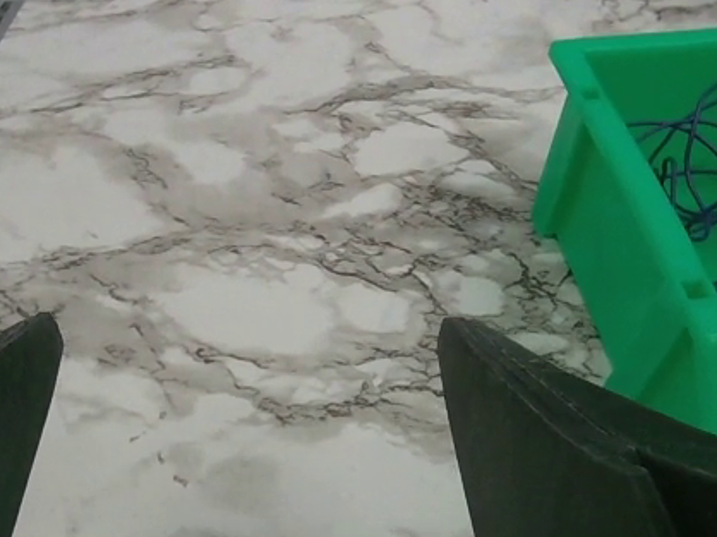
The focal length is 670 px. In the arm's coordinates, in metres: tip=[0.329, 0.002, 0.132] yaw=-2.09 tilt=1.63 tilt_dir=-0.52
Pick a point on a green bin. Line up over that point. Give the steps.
Green bin: at (620, 247)
Where the gripper would land: (285, 531)
Error right in the image ≈ 0.125 m
Error up in the image ≈ 0.081 m
Image right, in the arm's axes = (cos(yaw), sin(yaw)) = (cos(-2.09), sin(-2.09)) = (-0.496, -0.868)
Image up, in the arm's axes = (-sin(yaw), cos(yaw)) = (0.868, -0.496)
Move = error right × image right + error up × image up = 0.125 × (-0.496, -0.868) + 0.081 × (0.868, -0.496) = (0.008, -0.149) m
Goal = tip + move = (0.329, 0.002) + (0.008, -0.149) = (0.337, -0.147) m
Distance to move = √(0.008² + (-0.149)²) = 0.149 m
Already lined up (within 0.02 m)? 0.149 ≥ 0.02, so no
